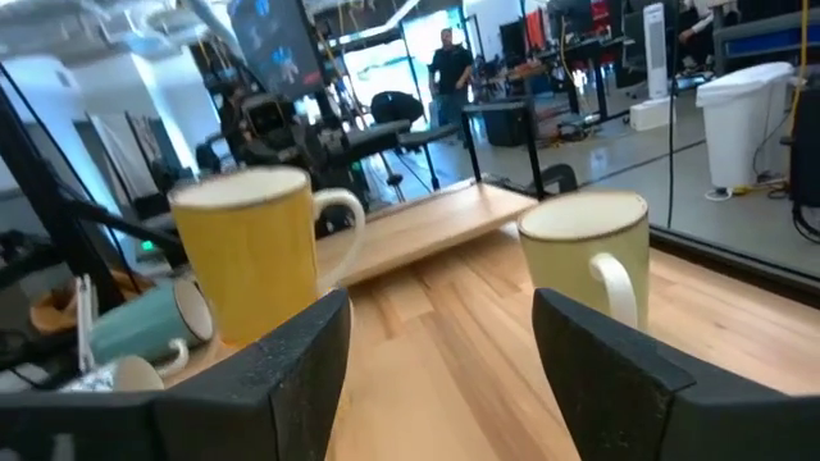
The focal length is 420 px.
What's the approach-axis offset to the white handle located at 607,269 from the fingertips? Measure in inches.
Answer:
around 5.7 inches
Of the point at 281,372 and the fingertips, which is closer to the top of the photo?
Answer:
the fingertips
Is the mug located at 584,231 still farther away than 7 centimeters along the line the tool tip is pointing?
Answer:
yep
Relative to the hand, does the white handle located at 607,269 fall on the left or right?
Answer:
right
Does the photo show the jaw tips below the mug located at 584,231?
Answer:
yep
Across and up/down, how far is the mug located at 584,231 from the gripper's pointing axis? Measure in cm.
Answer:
11.3 centimeters to the right / 4.5 centimeters down
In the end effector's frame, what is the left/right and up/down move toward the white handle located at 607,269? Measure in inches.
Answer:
4.7 inches to the right / 2.4 inches down
